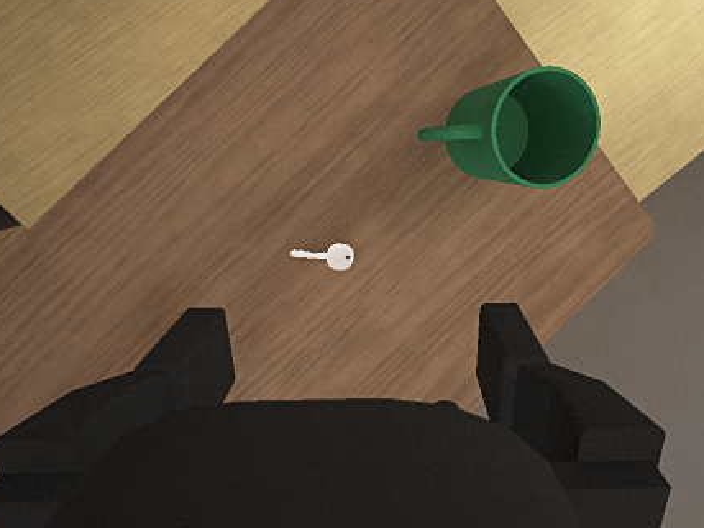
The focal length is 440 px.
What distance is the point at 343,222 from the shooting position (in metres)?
0.385

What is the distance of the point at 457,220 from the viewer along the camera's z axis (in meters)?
0.394

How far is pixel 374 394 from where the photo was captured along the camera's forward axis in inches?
16.91

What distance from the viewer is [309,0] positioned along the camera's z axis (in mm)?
339

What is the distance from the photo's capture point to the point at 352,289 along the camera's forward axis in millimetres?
401

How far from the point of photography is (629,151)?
15.58 inches

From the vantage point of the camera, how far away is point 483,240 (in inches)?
15.82

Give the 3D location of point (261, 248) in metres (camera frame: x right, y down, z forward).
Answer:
(-0.074, -0.013, 0.384)

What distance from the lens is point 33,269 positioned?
371mm

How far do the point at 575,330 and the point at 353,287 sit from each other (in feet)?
2.094

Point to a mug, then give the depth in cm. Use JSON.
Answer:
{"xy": [527, 128], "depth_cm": 37.5}

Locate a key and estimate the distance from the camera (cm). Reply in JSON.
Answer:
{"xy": [332, 254], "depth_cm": 38.8}

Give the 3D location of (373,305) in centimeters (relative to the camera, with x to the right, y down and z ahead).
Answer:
(2.1, 3.8, 40.7)
